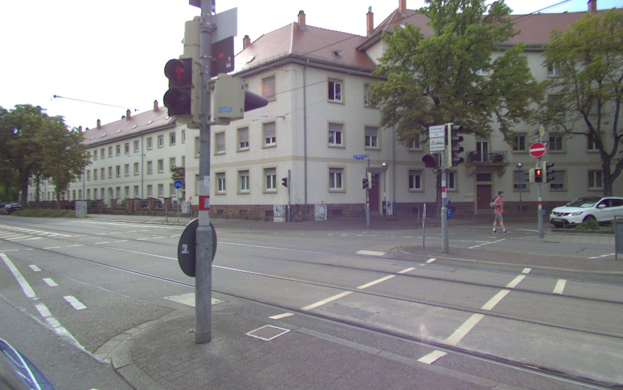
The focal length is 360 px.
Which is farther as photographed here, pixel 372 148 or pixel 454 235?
pixel 372 148

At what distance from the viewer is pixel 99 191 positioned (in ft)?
184

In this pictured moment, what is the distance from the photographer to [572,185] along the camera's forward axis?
2903 centimetres

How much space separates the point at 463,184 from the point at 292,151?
14.4m

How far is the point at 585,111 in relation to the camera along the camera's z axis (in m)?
24.7

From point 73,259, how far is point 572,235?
58.2 feet

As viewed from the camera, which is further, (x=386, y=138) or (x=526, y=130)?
(x=526, y=130)

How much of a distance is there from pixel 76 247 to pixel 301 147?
14.2 m

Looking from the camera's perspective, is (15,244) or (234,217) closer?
(15,244)

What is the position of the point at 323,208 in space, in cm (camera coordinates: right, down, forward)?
(82, 82, 2378)

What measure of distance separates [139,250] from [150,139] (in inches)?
1570

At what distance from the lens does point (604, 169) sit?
28.9m

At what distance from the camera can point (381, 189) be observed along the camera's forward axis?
88.3 feet

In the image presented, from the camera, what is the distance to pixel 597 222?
15.5 metres

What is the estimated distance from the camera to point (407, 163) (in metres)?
27.2

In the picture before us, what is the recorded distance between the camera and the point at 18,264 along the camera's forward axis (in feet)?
28.0

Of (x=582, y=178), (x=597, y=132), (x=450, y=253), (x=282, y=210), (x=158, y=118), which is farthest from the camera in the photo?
(x=158, y=118)

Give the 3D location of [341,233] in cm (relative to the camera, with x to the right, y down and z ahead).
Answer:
(140, 171, 1667)

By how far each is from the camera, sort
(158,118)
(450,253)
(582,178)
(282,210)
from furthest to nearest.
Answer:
(158,118)
(582,178)
(282,210)
(450,253)

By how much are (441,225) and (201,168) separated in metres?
18.6

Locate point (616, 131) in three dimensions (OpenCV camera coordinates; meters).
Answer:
(21.19, -4.31, 24.88)

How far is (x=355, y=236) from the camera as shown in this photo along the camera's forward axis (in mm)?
14643

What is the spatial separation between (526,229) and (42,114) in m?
54.0
